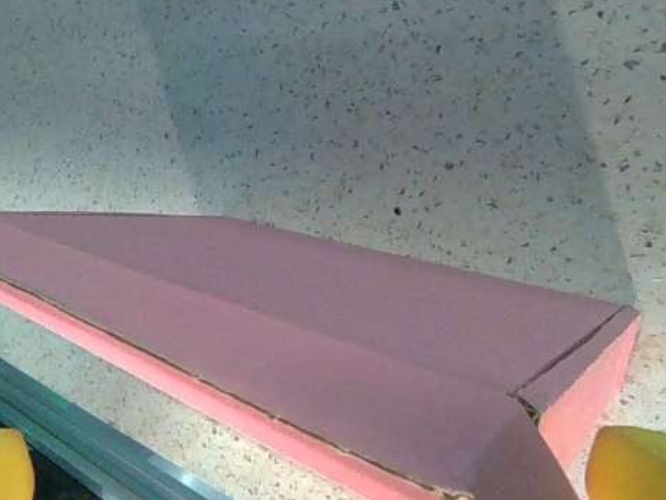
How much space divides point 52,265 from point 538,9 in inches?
7.42

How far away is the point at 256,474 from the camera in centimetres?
29.2

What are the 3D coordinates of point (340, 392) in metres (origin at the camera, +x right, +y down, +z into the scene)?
(0.001, 0.024, 0.093)

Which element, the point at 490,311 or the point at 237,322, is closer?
the point at 237,322

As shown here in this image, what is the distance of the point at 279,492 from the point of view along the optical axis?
0.284m

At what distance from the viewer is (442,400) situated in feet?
0.300

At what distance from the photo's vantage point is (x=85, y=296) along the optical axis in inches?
5.01

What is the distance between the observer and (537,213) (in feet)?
0.697

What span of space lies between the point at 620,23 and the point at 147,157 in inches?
10.05

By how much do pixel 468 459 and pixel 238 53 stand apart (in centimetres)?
26.3

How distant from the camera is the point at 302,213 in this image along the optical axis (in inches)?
10.73

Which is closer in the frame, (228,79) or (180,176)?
(228,79)

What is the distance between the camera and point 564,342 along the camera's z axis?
0.135 m

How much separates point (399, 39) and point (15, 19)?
1.141 ft

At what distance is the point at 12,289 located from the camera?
139 millimetres

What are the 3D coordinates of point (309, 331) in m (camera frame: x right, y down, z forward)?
(-0.005, 0.016, 0.114)

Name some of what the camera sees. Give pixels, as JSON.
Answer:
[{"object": "box", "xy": [312, 328]}]

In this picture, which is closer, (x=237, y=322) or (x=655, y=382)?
(x=237, y=322)
